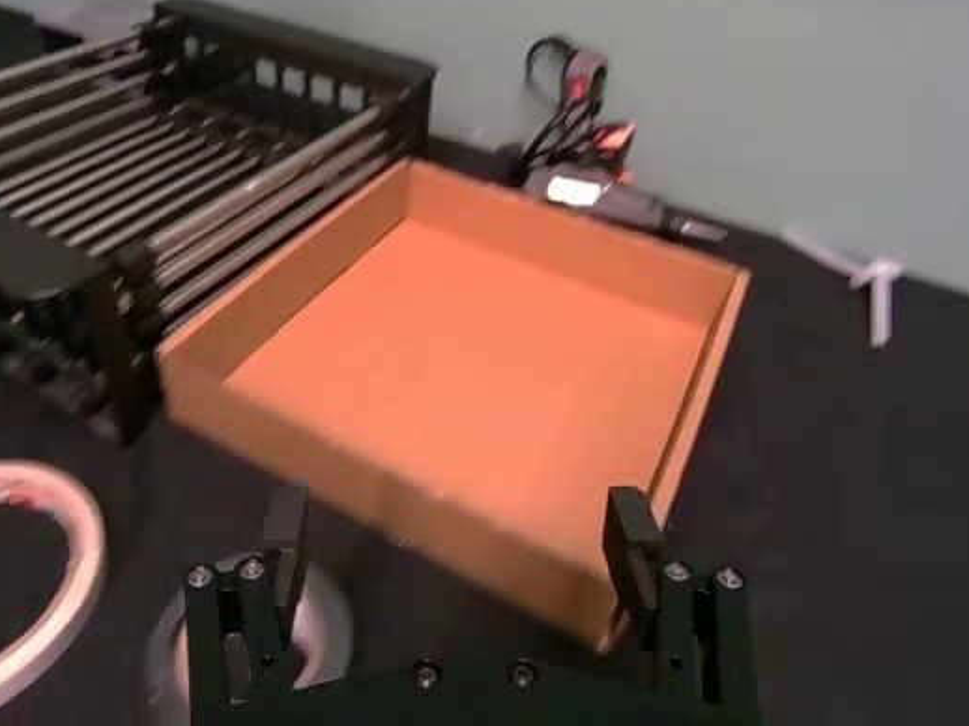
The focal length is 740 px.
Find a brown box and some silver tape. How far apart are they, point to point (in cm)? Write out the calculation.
Brown box: at (466, 371), depth: about 35.0 cm
Silver tape: at (324, 629), depth: about 23.9 cm
Difference in the image plane: about 8.8 cm
Depth difference = 35.0 - 23.9 = 11.1 cm
Total distance = sqrt(difference in the image plane^2 + depth difference^2) = sqrt(8.8^2 + 11.1^2) = 14.2 cm
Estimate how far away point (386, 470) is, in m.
0.26
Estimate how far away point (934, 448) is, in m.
0.33
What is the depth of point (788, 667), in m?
0.25
